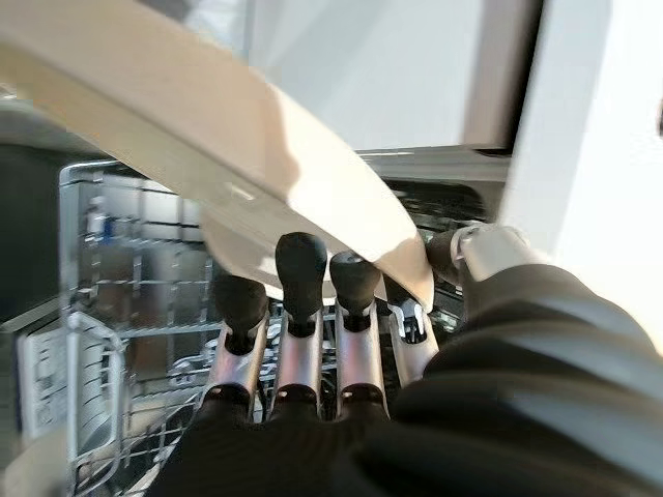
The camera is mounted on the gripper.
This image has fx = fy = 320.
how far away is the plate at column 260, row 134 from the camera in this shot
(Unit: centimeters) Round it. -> about 6 centimeters
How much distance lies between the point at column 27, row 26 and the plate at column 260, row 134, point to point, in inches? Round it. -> about 2 inches
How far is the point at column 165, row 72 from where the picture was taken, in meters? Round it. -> about 0.06 meters
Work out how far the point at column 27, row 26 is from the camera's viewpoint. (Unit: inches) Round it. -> about 2 inches
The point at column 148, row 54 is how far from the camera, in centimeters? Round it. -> about 6 centimeters
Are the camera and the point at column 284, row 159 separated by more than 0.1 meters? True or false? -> false
